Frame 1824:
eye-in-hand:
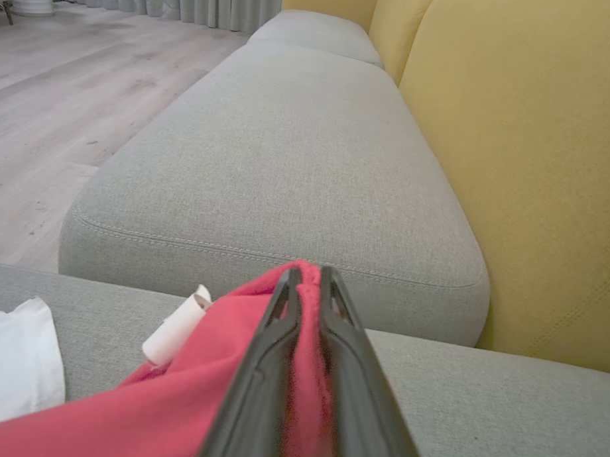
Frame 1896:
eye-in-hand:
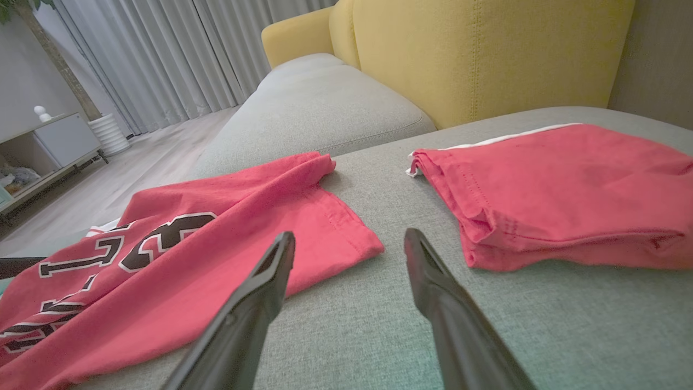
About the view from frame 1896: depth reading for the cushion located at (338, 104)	0.67 meters.
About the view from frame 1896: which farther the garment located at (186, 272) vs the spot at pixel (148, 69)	The spot at pixel (148, 69).
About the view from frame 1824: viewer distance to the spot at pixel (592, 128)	0.36 meters.
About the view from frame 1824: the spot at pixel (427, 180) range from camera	0.55 meters.
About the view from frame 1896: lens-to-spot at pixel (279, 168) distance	0.32 meters.
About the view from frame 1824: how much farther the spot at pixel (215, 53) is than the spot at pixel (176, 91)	0.66 meters.
